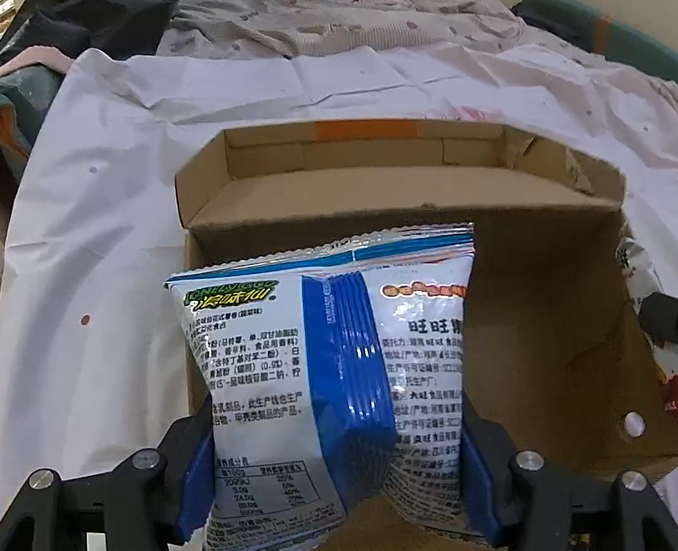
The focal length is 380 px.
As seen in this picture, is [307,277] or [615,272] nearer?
[307,277]

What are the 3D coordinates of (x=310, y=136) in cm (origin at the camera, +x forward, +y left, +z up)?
(34.0, 2.6, 13.0)

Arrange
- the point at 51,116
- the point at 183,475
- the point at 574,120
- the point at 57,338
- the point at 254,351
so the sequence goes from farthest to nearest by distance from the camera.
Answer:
1. the point at 574,120
2. the point at 51,116
3. the point at 57,338
4. the point at 254,351
5. the point at 183,475

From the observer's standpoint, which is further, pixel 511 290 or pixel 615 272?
pixel 511 290

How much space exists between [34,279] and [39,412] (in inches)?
4.80

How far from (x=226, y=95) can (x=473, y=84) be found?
453mm

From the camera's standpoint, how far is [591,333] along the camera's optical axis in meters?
0.254

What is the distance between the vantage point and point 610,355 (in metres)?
0.232

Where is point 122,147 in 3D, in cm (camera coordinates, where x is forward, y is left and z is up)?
(38.5, 25.8, 15.6)

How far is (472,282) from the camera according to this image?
292mm

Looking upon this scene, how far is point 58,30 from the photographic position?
370 mm

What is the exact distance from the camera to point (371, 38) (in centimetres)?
71.5

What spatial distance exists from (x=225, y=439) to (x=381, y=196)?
6.54 inches

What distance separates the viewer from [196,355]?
0.096 m

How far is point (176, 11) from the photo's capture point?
87.9 centimetres

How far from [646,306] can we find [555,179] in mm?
197

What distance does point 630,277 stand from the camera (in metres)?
0.137

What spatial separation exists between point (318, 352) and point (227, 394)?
0.025 meters

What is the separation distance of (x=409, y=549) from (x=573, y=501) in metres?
0.149

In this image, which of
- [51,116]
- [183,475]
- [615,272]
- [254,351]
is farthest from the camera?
[51,116]

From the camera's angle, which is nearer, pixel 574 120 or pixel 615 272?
pixel 615 272

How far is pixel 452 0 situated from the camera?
88.8 cm

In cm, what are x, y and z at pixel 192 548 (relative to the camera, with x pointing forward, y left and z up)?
(19.0, 9.7, -17.9)
